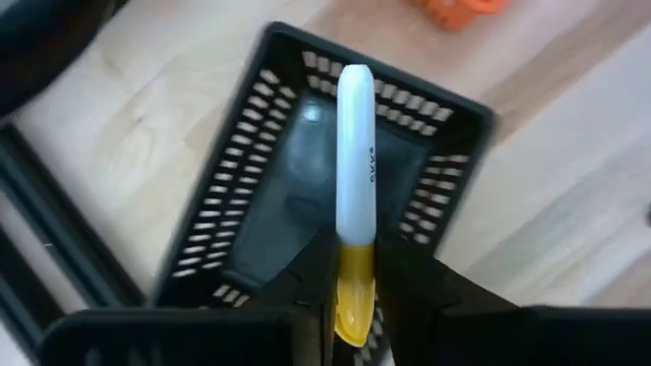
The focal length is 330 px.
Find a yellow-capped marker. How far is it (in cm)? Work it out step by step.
Location: (355, 174)
Opposite edges: (354, 345), (357, 64)
Span in pixels = √((357 − 354)² + (345 − 64)²) = 281 px
Real span ≈ 8.6 cm
Distance from the camera = focal length × real span ÷ span in pixels = 330 × 8.6 ÷ 281 = 10.1 cm
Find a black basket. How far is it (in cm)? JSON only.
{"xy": [244, 193], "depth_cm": 19.4}
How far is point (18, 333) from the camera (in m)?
0.21
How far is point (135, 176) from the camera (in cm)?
21.7
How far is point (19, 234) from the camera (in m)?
0.23
